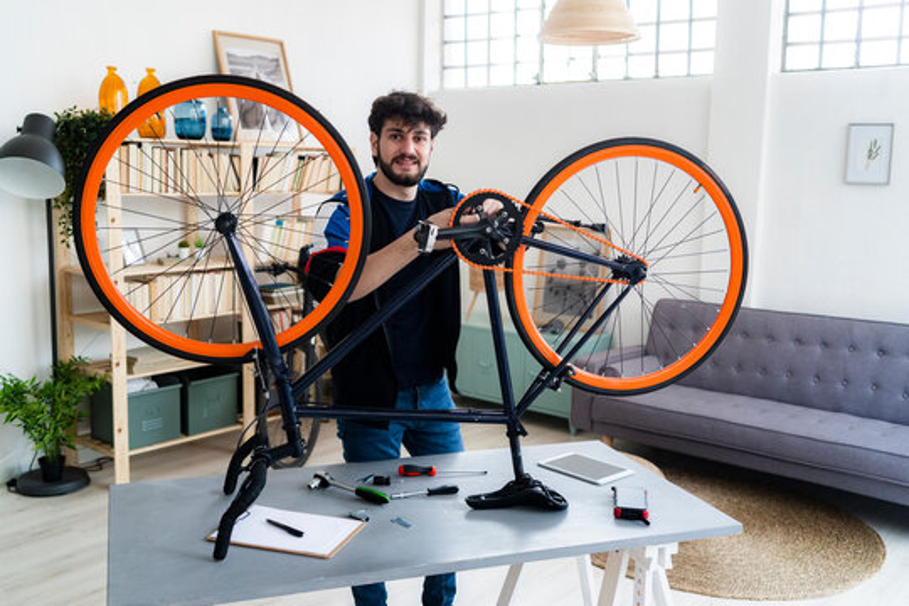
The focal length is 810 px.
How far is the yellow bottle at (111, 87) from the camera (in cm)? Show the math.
Opposite edges: (112, 65), (112, 114)
Physical size parallel to the image plane: about 23.1 cm
Size in pixels = 114 - 65 = 49 px
Distance from the camera = focal length * physical size / size in pixels = 810 * 23.1 / 49 = 381.9 cm
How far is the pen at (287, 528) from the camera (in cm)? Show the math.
Opposite edges: (265, 520), (303, 535)
Physical size parallel to the image plane: about 7.9 cm
Size in pixels = sqrt((303 - 265)^2 + (535 - 520)^2) = 41 px
Distance from the camera = focal length * physical size / size in pixels = 810 * 7.9 / 41 = 156.1 cm
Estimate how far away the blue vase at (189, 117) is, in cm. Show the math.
Opposite edges: (189, 100), (189, 140)
Physical size parallel to the image plane: about 19.5 cm
Size in pixels = 140 - 100 = 40 px
Distance from the camera = focal length * physical size / size in pixels = 810 * 19.5 / 40 = 394.9 cm
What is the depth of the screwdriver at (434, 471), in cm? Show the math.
Opposite edges: (397, 470), (486, 470)
Physical size parallel to the image plane: about 20.8 cm
Size in pixels = 486 - 397 = 89 px
Distance from the camera = focal length * physical size / size in pixels = 810 * 20.8 / 89 = 189.3 cm
